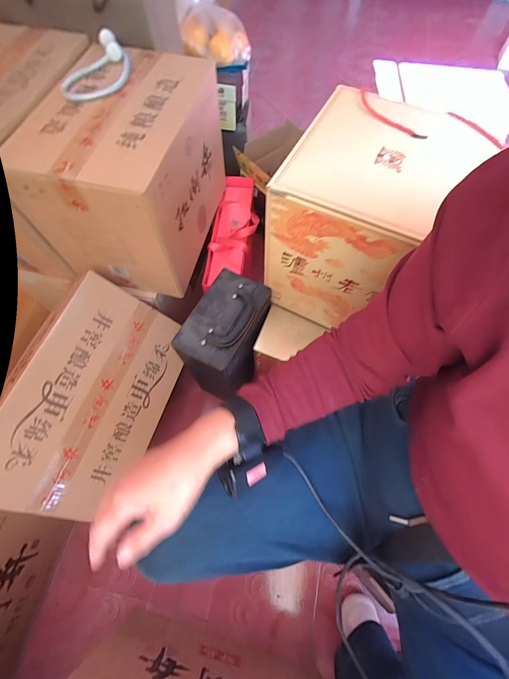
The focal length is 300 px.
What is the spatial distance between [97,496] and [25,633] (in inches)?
15.75

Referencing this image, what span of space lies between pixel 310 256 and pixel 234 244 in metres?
0.332

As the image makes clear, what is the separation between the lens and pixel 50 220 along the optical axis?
0.561m

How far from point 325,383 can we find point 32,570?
796 millimetres

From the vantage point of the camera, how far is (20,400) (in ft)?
1.689

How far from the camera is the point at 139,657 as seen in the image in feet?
1.753

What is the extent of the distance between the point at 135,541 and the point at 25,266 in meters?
0.749

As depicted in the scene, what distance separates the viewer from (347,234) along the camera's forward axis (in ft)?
1.327

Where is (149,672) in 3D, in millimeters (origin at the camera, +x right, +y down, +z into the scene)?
(-178, 565, 504)

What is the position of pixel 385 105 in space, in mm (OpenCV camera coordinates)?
(203, -362, 460)

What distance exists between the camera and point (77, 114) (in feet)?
1.738

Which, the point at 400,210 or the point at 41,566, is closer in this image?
the point at 400,210

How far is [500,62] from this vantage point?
1672 millimetres

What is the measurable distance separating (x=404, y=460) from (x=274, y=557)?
199 mm

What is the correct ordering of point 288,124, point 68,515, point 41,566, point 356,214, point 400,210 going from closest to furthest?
point 356,214 → point 400,210 → point 68,515 → point 41,566 → point 288,124

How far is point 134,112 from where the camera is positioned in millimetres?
533

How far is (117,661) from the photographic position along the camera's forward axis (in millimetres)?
513

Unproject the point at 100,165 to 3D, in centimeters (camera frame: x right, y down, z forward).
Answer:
(-24.0, -27.2, 46.4)

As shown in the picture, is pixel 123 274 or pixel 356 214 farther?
pixel 123 274

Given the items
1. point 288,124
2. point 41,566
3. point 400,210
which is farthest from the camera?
point 288,124

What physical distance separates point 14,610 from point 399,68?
2731 millimetres

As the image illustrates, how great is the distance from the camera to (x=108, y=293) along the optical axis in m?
0.614

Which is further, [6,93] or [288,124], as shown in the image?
[288,124]
